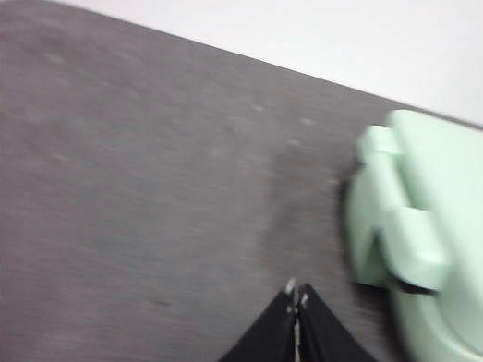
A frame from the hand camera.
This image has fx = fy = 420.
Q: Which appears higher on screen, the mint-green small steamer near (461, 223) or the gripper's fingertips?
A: In the image, the mint-green small steamer near (461, 223) appears higher than the gripper's fingertips.
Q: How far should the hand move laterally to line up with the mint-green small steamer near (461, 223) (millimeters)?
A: Something like 97 mm to the right.
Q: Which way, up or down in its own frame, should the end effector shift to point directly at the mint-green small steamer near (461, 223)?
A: It's down in the gripper's frame.
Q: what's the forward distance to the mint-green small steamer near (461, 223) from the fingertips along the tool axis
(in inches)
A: 4.9 in more.
